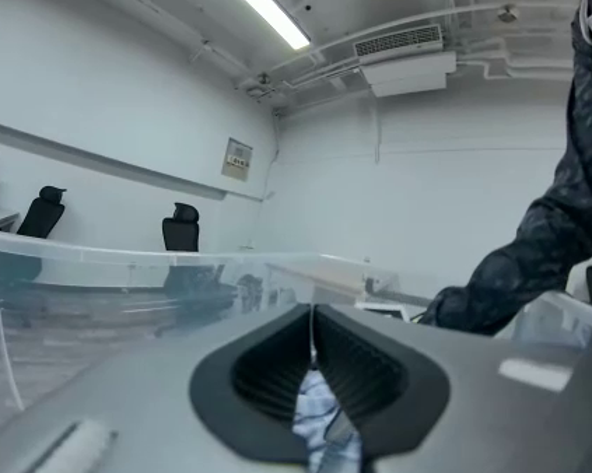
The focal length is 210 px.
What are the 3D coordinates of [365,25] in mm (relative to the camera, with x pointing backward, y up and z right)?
(-1543, 2283, 753)

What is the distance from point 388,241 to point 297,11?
2.747 m

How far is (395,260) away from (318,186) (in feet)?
4.478

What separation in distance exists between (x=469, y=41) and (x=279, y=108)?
2.825 metres

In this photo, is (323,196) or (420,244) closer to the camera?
(420,244)

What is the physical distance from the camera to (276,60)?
2.182 meters

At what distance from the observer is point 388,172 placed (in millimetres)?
2227

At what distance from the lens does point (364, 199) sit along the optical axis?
2394mm

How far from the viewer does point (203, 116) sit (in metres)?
2.312

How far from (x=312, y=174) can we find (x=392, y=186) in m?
1.124

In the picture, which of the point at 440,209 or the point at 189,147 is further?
the point at 189,147

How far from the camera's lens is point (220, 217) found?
288.6 centimetres

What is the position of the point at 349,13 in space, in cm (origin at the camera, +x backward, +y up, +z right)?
(-141.9, 230.4, 53.3)

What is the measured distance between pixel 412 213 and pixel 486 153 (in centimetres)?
103.7

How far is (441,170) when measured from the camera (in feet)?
6.156

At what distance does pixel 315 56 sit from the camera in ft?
6.294

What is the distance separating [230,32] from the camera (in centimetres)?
178.3

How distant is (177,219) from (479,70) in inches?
142.67

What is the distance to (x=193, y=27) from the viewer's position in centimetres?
149.8

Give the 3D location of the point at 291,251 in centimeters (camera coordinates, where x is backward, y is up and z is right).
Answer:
(-295.9, -20.7, -5.9)
